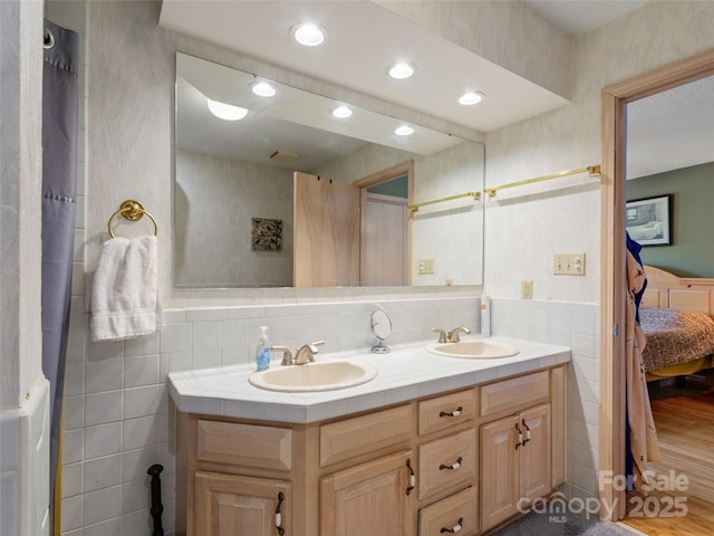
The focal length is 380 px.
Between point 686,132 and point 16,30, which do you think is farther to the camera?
point 686,132

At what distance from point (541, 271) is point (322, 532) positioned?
1.69 meters

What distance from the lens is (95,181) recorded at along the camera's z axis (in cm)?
134

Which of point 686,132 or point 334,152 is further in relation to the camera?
point 686,132

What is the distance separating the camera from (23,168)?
1.43 feet

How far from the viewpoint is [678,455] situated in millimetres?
2527

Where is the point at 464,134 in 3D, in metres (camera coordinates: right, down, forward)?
(0.67, -0.83, 2.38)

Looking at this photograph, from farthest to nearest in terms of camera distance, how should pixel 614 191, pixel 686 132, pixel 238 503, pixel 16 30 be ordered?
pixel 686 132
pixel 614 191
pixel 238 503
pixel 16 30

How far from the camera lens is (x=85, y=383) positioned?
129 cm

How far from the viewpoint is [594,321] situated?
1893mm

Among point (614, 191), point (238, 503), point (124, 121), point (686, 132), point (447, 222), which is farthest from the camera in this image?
point (686, 132)

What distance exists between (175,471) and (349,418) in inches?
29.3

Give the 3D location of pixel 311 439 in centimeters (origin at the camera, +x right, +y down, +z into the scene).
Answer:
(-14, 53, 117)

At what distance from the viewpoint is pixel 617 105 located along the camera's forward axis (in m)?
1.86

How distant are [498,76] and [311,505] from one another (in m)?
1.93

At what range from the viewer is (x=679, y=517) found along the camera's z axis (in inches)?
74.5

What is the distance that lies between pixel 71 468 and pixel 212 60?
159 cm

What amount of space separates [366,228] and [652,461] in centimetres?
216

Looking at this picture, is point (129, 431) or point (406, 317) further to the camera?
point (406, 317)

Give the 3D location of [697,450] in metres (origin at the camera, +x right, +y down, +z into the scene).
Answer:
(2.32, 1.24, 2.59)

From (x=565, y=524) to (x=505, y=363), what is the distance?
87 cm

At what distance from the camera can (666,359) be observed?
3408 millimetres

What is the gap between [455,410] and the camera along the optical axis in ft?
4.93
